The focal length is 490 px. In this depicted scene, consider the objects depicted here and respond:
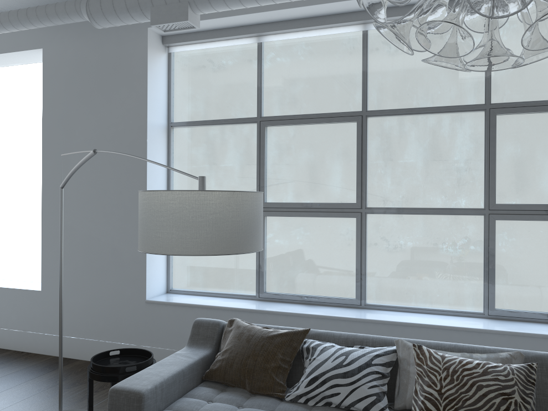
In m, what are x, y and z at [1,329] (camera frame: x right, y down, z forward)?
(-2.65, 1.21, 4.80)

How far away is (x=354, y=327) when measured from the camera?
11.9 feet

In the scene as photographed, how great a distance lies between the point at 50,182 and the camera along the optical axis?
15.1 feet

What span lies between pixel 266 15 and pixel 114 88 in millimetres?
1492

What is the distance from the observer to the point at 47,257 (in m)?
4.62

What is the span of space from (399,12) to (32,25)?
2.85m

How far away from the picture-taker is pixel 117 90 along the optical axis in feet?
14.2

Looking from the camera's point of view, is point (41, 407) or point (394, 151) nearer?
point (41, 407)

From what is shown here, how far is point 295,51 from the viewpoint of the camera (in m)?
18.6

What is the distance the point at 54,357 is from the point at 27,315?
504 mm

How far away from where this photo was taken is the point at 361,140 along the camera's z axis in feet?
12.9

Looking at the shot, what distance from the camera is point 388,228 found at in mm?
19779

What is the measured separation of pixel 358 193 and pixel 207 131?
1281 centimetres

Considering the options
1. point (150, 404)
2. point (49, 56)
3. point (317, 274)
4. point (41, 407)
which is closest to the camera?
point (150, 404)

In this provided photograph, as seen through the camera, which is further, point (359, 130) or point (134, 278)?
point (134, 278)

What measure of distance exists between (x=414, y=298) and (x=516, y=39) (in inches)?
461

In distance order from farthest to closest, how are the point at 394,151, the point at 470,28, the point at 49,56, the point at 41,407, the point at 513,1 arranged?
the point at 394,151
the point at 49,56
the point at 41,407
the point at 470,28
the point at 513,1

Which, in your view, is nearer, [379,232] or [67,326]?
[67,326]

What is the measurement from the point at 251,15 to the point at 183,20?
31.1 inches

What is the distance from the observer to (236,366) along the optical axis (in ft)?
8.96

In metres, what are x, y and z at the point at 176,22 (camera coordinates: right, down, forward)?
(-0.66, -1.24, 3.34)

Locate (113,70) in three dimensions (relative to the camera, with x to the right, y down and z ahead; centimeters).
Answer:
(-142, -120, 435)

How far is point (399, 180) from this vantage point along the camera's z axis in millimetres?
19924
